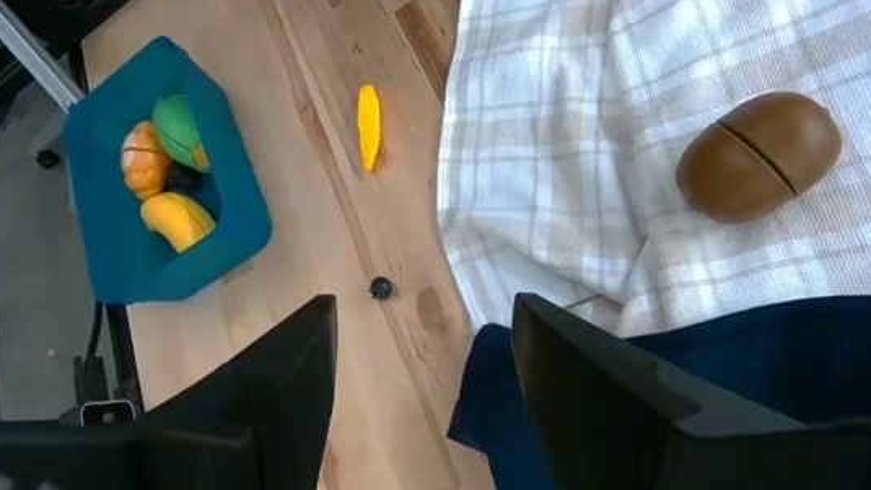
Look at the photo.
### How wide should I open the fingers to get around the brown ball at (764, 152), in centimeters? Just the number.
5

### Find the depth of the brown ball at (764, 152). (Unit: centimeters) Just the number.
23

